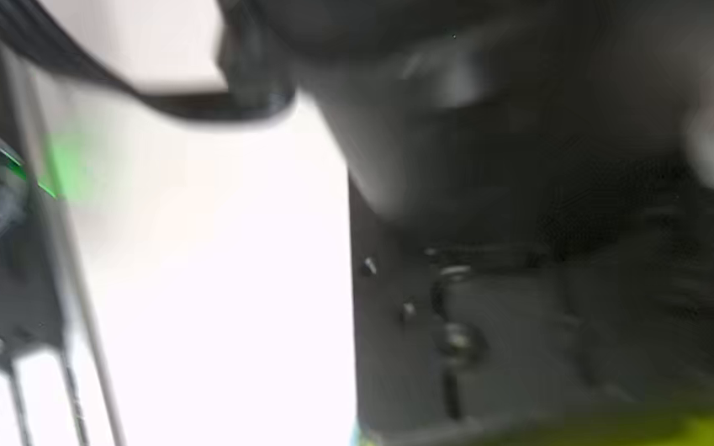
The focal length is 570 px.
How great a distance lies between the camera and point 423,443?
0.081 metres

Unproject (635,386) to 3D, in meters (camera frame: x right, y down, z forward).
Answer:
(0.036, 0.020, 0.073)

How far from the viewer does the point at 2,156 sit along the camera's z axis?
340 mm

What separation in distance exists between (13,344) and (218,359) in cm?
11.6

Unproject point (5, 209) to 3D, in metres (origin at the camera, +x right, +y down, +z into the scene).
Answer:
(-0.206, -0.006, 0.331)

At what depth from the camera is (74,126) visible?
1.179ft

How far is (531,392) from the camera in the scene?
0.078m

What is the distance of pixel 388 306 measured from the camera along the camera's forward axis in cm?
9.5

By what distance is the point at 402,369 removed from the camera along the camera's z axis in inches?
3.45

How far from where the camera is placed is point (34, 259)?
1.068ft

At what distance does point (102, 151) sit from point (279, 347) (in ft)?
0.531

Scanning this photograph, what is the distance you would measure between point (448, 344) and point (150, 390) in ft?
0.864

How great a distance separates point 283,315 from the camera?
0.316 m

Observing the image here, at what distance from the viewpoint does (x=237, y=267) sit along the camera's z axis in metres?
0.326

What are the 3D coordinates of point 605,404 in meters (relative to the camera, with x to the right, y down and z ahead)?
(0.033, 0.023, 0.074)

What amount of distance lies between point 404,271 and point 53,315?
0.940ft

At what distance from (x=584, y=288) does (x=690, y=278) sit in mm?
13

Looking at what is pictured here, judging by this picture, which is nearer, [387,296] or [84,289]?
[387,296]
